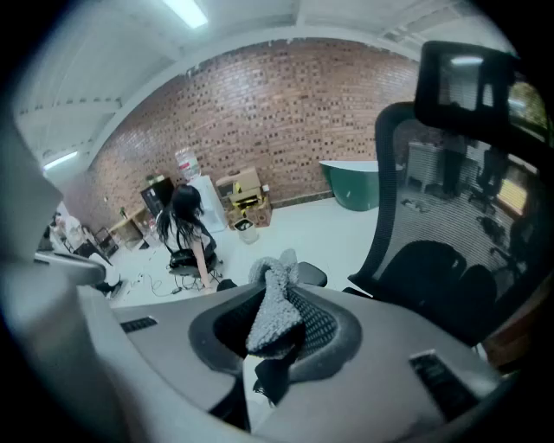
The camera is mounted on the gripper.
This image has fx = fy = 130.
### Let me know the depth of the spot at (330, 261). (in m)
Roughly 1.249 metres

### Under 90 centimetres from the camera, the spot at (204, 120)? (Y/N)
N

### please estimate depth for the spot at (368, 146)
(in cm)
Roughly 164.4 centimetres

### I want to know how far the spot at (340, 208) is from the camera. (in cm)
Roughly 189.5 centimetres

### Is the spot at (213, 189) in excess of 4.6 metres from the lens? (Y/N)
N

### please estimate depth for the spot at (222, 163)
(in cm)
Roughly 179.7 centimetres

